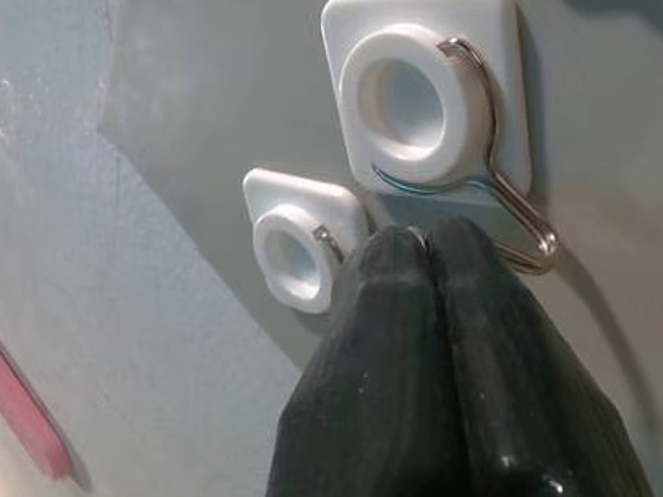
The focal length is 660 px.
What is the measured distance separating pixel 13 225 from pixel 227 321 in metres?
0.208

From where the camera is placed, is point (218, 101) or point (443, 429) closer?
point (443, 429)

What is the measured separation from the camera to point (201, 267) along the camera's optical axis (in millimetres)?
229

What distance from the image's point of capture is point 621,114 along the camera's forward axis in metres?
0.095

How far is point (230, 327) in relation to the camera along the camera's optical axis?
0.762ft

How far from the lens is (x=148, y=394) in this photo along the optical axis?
34.0cm

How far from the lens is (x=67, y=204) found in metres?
0.308

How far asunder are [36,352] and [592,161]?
17.63 inches

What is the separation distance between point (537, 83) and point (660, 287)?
38 millimetres

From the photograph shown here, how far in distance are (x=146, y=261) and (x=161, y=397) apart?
8.9 cm

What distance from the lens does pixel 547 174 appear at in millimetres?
110

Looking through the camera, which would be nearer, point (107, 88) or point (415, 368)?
point (415, 368)

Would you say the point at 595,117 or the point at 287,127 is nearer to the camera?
the point at 595,117

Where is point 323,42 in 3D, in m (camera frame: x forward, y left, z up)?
(0.133, 0.002, 0.042)

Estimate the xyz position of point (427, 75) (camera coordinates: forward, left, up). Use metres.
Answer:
(0.110, -0.016, 0.029)

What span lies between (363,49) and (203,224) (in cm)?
10.8

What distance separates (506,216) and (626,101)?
0.032m

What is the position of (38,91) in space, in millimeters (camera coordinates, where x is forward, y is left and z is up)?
(274, 118, 64)

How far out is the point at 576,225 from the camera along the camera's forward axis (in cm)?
10.9

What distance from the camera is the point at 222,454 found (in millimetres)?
293

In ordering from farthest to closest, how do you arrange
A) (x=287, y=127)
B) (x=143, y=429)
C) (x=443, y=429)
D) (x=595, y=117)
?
(x=143, y=429), (x=287, y=127), (x=595, y=117), (x=443, y=429)

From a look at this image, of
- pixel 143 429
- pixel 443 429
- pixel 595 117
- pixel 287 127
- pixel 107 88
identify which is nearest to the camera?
pixel 443 429

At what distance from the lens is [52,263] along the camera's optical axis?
14.20 inches
